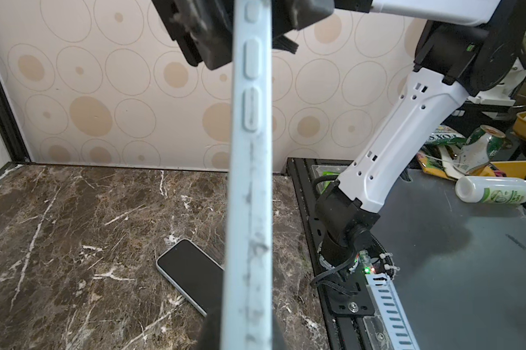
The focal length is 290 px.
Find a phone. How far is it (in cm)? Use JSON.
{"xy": [189, 269], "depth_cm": 49.7}
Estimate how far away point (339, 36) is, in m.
0.63
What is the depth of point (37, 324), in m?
0.42
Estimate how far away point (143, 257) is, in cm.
52.1
